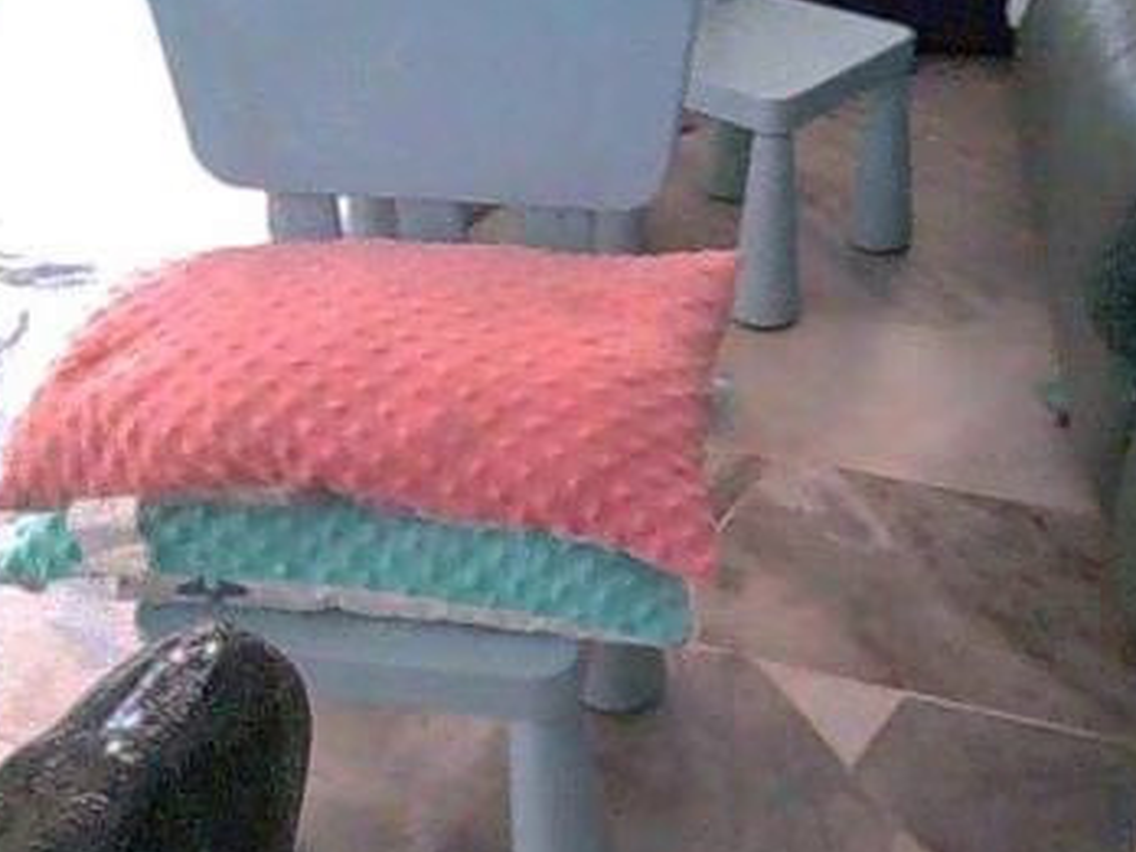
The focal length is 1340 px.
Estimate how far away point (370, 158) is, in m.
0.91
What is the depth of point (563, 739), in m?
0.87
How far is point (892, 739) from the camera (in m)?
1.16
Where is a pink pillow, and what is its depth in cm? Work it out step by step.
Location: (474, 383)
Edges: (55, 371), (707, 414)
Span in the image = sqrt((707 - 55)**2 + (414 - 371)**2) = 653 px
Physical span ~ 39.8 cm
Depth = focal length * physical span / span in the image = 1340 * 39.8 / 653 = 81.7 cm
